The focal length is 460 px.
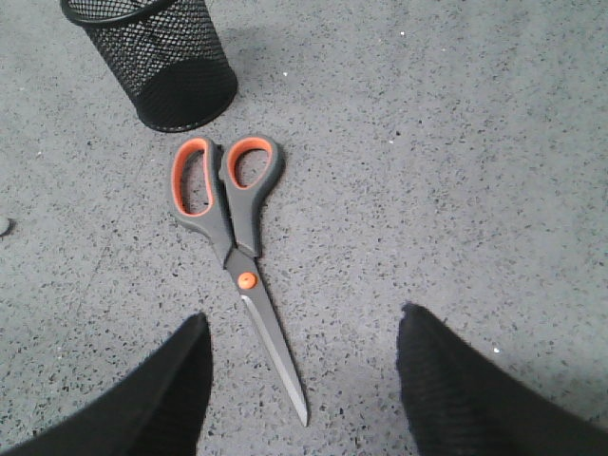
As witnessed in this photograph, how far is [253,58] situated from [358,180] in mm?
160

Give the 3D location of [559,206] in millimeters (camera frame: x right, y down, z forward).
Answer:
(137, -6, 256)

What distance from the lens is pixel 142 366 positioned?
0.088 meters

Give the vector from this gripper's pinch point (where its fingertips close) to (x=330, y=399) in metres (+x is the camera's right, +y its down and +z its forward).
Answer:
(0.010, 0.055, 0.107)

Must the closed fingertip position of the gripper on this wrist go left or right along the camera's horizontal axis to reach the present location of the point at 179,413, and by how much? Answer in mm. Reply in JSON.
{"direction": "left", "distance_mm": 24}

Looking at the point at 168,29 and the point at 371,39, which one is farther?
the point at 371,39

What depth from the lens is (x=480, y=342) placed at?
225 mm

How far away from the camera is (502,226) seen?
0.256 meters

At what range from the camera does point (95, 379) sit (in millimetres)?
253

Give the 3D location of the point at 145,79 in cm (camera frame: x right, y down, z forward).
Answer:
(-11.2, -9.6, 32.3)

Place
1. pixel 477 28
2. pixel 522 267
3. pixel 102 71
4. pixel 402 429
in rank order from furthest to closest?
1. pixel 102 71
2. pixel 477 28
3. pixel 522 267
4. pixel 402 429

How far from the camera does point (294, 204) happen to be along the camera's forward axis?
29.2 cm

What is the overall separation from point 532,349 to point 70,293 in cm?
25.9

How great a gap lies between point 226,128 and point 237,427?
0.205 metres

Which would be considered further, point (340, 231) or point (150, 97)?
point (150, 97)

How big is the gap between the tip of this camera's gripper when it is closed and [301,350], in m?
0.128

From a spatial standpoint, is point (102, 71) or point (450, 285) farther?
point (102, 71)

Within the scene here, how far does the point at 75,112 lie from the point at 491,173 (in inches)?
12.83

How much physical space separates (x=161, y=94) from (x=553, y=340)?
28.7 cm

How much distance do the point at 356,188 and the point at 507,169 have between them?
8.9 centimetres

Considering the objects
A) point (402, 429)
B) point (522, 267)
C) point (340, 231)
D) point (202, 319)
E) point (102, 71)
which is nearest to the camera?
point (202, 319)

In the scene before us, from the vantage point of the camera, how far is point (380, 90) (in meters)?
0.334

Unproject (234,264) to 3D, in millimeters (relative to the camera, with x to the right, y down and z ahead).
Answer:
(-42, 27, 269)

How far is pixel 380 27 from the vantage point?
0.374 meters

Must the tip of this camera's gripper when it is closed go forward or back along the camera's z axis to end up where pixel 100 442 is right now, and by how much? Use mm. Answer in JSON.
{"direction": "back", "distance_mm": 53}

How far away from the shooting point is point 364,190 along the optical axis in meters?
0.288

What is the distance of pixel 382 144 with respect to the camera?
0.305 m
